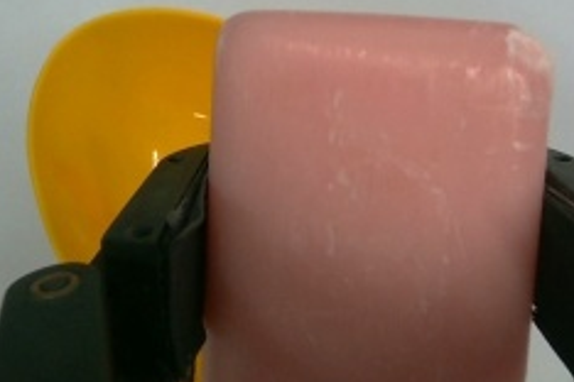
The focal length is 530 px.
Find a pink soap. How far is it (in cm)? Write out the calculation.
Pixel: (381, 108)
Edge pixels: (210, 226), (536, 238)
Apparent size = sqrt((536 - 210)**2 + (238 - 226)**2) = 326 px
Physical size ~ 4.3 cm
Distance = focal length * physical size / apparent size = 530 * 4.3 / 326 = 7.0 cm
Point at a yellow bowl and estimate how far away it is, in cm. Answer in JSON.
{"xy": [121, 91], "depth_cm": 12.7}
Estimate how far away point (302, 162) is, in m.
0.064
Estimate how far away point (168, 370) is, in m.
0.069
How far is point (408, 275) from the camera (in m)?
0.065
